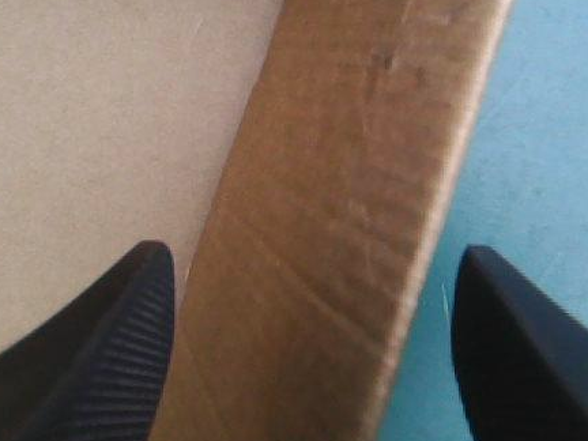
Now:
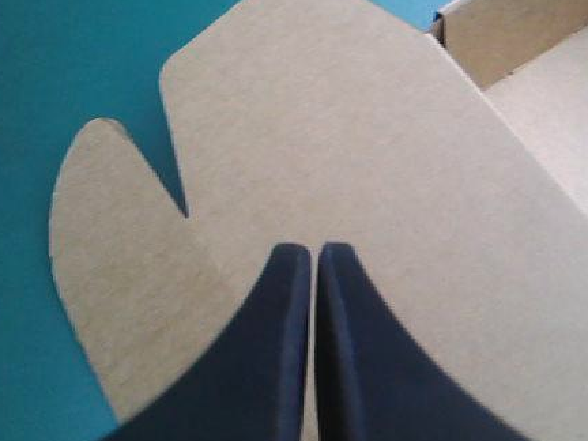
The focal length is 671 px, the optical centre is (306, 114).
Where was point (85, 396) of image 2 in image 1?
out of view
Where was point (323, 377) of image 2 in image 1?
on the gripper
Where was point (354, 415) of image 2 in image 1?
on the gripper
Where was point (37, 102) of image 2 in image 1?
out of view
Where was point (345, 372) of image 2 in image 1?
on the gripper
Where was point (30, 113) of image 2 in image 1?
out of view
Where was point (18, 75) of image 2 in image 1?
out of view
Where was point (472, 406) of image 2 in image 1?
on the gripper
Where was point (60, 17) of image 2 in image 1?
out of view
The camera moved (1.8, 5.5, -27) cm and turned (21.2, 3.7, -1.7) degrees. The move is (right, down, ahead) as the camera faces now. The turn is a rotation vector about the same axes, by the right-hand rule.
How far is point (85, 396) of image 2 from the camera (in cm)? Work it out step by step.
In image 1: out of view, so can't triangulate
Depth by eye ≈ 39.8 cm
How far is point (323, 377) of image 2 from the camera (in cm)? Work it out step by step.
In image 1: it moves with the camera, so can't triangulate
Depth by eye ≈ 10.2 cm
